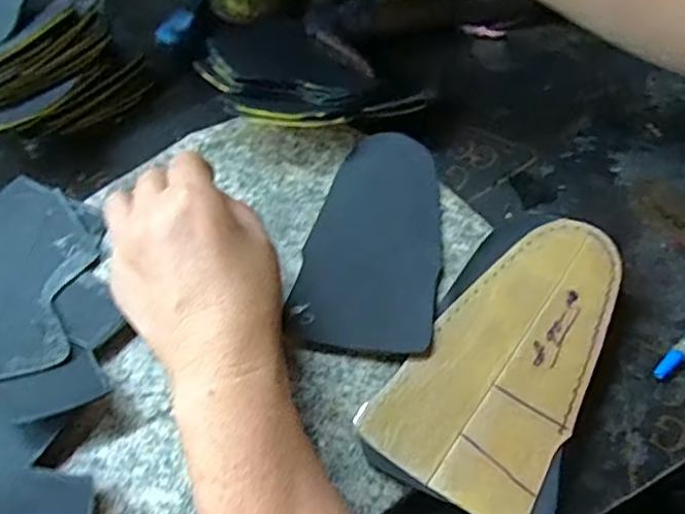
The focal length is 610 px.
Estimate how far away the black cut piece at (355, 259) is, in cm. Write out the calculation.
Edges: (383, 133), (356, 355)
Real size ≈ 13.1 cm
Size in the image = √((383 − 356)² + (355 − 133)²) = 224 px
Distance from the camera = focal length × real size / size in the image = 610 × 13.1 / 224 = 35.7 cm
